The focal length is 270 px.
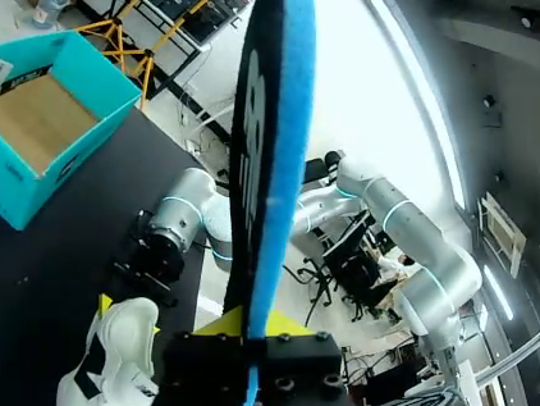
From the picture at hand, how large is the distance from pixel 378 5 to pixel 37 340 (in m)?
3.420

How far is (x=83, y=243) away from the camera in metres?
0.408

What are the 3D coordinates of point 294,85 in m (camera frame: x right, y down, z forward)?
(0.006, -0.026, 0.056)

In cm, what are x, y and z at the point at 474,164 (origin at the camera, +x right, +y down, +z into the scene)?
(321.6, -62.4, 331.2)

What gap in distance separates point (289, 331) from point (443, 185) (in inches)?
192.70

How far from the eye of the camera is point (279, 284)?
2.604 metres

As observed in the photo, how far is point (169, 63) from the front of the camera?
2.828m

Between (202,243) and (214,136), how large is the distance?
283.5cm

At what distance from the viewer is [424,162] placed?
367.7 cm

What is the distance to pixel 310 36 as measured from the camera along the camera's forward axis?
2.12 inches

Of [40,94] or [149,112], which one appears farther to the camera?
[149,112]

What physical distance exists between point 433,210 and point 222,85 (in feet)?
13.245

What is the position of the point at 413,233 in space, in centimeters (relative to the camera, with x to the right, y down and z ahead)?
(31.3, 6.4, 52.4)

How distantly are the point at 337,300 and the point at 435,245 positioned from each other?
11.844 feet

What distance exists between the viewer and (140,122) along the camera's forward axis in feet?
2.517

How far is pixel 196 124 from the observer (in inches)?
121.47

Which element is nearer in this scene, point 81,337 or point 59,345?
point 59,345

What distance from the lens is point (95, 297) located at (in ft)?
1.220

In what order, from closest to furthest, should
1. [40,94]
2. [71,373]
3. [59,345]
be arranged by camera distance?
[71,373]
[59,345]
[40,94]

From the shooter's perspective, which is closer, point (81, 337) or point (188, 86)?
point (81, 337)

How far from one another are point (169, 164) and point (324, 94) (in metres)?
2.806

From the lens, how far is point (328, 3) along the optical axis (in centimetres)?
242.9

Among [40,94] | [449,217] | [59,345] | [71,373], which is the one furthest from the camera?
[449,217]
